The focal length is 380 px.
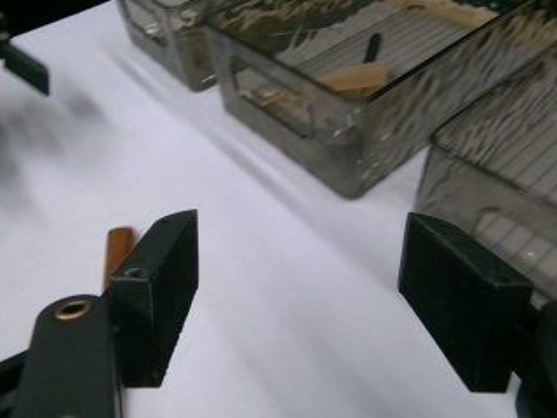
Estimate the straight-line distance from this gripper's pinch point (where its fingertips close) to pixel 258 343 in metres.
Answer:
0.099

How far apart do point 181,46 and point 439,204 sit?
9.40 inches

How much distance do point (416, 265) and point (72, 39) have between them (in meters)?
0.498

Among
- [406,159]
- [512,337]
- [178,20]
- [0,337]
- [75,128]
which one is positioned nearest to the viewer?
[512,337]

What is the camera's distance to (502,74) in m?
0.282

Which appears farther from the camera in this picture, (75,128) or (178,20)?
(75,128)

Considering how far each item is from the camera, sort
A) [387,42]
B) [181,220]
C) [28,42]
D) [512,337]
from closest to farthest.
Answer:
[512,337], [181,220], [387,42], [28,42]

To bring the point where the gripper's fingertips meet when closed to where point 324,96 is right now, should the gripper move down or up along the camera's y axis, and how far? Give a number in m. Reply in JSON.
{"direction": "up", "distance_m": 0.068}

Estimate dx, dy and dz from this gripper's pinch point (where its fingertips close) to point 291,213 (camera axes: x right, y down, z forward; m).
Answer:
(0.004, -0.006, 0.129)

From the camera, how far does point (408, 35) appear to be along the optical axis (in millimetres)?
369

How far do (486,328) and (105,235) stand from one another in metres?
0.231

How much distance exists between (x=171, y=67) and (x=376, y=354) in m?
0.303

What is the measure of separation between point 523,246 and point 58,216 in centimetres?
27.6

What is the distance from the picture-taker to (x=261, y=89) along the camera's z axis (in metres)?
0.253

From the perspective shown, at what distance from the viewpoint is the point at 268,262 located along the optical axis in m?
0.220

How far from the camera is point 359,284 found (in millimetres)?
206

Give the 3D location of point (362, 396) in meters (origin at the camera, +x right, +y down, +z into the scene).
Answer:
(0.038, 0.084, 0.171)

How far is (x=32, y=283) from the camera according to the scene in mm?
226

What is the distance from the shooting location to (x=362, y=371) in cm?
17.7

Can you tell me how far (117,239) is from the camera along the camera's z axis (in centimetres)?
22.7

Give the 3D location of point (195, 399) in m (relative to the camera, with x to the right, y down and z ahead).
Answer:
(-0.039, 0.090, 0.176)

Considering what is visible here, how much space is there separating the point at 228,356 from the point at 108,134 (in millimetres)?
221

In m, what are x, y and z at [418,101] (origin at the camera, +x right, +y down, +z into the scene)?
(0.081, -0.062, 0.224)

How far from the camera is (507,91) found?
0.200 meters

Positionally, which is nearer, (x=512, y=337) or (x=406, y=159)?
(x=512, y=337)

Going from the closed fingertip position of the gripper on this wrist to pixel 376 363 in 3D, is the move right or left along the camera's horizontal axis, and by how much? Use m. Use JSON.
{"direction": "right", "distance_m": 0.042}

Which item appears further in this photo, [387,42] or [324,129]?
[387,42]
